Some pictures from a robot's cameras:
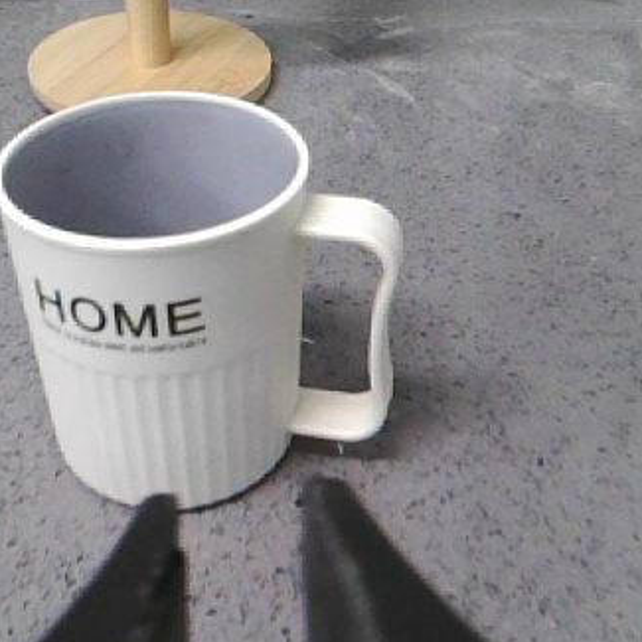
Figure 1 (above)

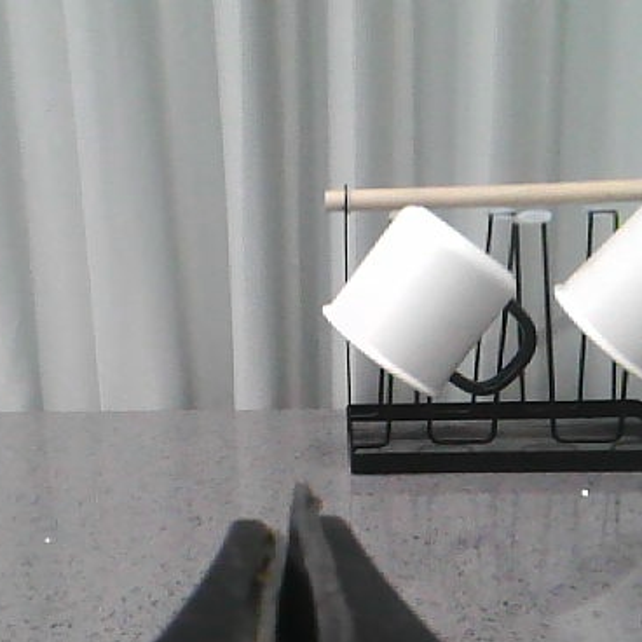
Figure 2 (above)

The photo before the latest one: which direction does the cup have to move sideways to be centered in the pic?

Right

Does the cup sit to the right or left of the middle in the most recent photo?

Right

